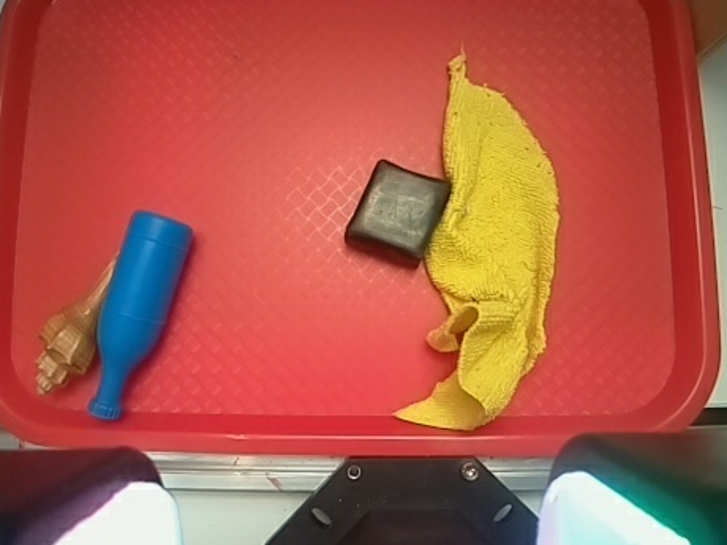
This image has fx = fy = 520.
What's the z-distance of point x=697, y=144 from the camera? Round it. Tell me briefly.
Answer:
About 0.31 metres.
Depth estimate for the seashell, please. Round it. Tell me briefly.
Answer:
Maybe 0.28 metres.
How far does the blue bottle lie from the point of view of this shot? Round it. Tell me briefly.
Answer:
Roughly 0.27 metres.
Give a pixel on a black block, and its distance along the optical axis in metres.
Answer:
x=399, y=207, 0.29 metres
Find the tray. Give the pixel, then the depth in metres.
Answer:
x=331, y=432, 0.28 metres
